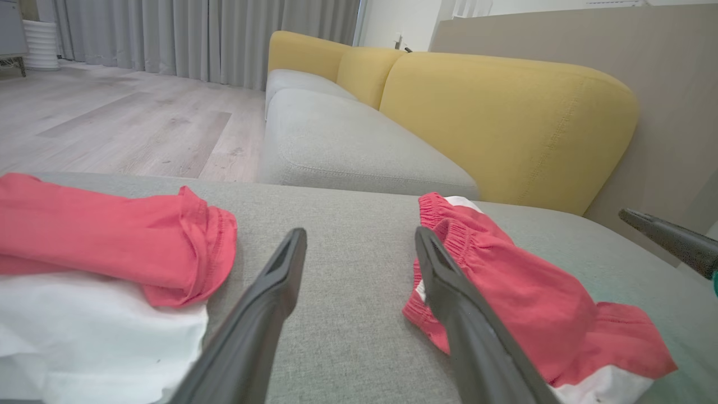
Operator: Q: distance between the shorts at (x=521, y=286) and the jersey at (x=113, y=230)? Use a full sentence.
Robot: The direct distance between the shorts at (x=521, y=286) and the jersey at (x=113, y=230) works out to 27.8 cm.
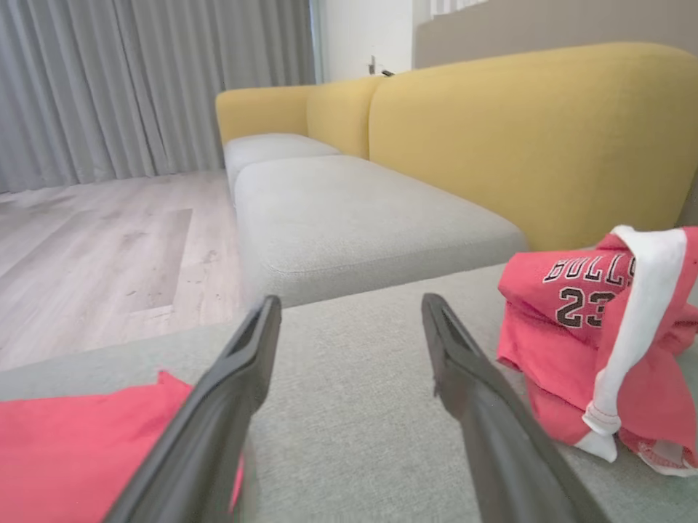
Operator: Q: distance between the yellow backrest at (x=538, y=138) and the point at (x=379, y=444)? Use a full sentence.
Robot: The direct distance between the yellow backrest at (x=538, y=138) and the point at (x=379, y=444) works out to 73.9 cm.
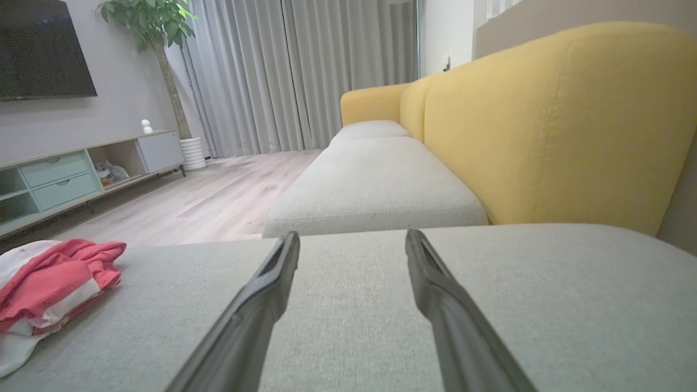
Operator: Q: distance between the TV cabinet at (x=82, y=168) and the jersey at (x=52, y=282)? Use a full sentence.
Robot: The direct distance between the TV cabinet at (x=82, y=168) and the jersey at (x=52, y=282) works out to 222.8 cm.
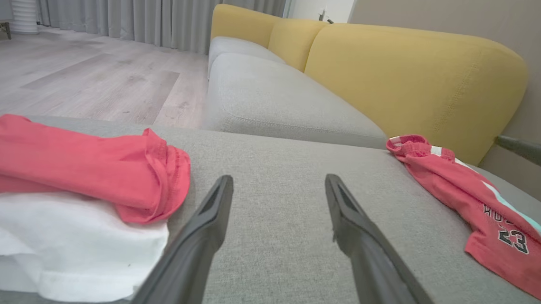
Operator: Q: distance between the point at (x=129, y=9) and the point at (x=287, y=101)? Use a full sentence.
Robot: The direct distance between the point at (x=129, y=9) and the point at (x=287, y=101) works out to 329.2 cm.
